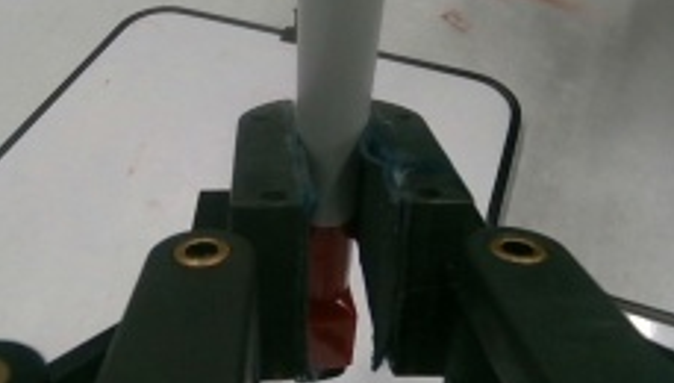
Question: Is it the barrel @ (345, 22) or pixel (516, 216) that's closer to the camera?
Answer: The barrel @ (345, 22).

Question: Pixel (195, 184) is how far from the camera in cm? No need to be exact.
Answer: About 20 centimeters.

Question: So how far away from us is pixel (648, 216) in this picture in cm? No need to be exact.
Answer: About 21 centimeters.

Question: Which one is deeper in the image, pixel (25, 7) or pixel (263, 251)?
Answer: Pixel (25, 7).

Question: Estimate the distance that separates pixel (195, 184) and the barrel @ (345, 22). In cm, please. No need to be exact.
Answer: About 12 centimeters.

